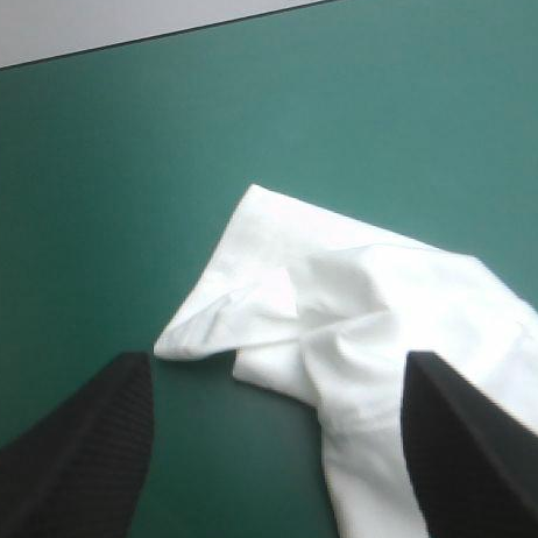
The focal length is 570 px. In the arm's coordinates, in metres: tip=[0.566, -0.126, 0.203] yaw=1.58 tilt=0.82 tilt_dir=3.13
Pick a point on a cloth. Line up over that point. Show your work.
Cloth: pixel (323, 297)
Going straight down, the gripper lands at: (278, 456)
Gap right in the image ≈ 0.021 m
Gap up in the image ≈ 0.062 m
Image right, in the arm's axes = (cos(yaw), sin(yaw)) = (cos(1.58), sin(1.58)) = (-0.009, 1.000)
Image up, in the arm's axes = (-sin(yaw), cos(yaw)) = (-1.000, -0.009)
Move = gap right × image right + gap up × image up = 0.021 × (-0.009, 1.000) + 0.062 × (-1.000, -0.009) = (-0.062, 0.020) m
New position = tip + move = (0.566, -0.126) + (-0.062, 0.020) = (0.504, -0.106) m
Distance to move = √((-0.062)² + 0.020²) = 0.065 m
Lined up to begin with (within 0.02 m)? 0.065 ≥ 0.02, so no
